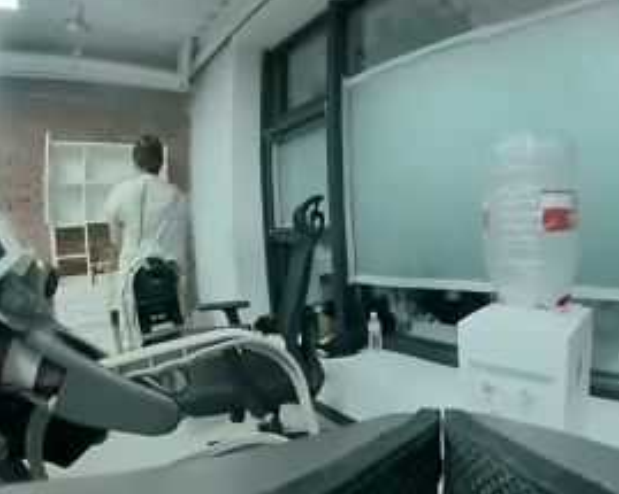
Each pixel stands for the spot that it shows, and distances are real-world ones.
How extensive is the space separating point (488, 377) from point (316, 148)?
80.04 inches

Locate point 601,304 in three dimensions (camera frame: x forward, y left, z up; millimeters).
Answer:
(1046, -1139, -250)

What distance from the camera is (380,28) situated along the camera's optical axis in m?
1.95

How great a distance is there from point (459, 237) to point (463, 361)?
0.84 meters

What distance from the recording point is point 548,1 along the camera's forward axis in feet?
3.48

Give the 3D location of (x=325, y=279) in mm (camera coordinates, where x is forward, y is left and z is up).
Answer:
(2512, -108, -228)

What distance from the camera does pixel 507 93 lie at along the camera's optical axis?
1.26 meters

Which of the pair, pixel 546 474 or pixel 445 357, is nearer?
pixel 546 474

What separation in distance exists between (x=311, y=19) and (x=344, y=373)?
8.381 ft

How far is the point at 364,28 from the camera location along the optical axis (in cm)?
207.0

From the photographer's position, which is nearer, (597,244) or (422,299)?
(597,244)

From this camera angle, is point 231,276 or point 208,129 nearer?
point 231,276

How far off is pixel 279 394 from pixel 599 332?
135.6 cm

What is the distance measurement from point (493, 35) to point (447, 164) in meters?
0.67

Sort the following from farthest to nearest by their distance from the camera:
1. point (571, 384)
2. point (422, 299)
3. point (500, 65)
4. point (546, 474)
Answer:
1. point (422, 299)
2. point (500, 65)
3. point (571, 384)
4. point (546, 474)

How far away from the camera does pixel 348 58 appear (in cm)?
219.1

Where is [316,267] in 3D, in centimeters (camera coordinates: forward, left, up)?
(261.3, -4.7, -15.1)

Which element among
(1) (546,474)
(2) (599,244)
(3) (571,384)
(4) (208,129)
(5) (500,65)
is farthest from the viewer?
(4) (208,129)

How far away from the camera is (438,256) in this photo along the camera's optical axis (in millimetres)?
1647

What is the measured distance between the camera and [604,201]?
0.95 metres

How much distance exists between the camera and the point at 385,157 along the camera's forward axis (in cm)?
192.1

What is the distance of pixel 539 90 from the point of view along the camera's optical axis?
3.723 ft

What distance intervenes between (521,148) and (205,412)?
1544 millimetres
